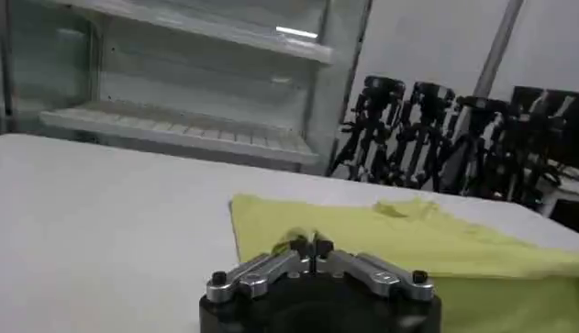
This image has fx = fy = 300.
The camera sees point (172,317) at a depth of 0.236 m.
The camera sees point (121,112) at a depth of 1.119 m.
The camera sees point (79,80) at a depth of 1.166 m.
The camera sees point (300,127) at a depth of 1.398 m.
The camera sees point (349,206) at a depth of 0.540 m.
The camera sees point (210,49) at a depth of 1.291 m.
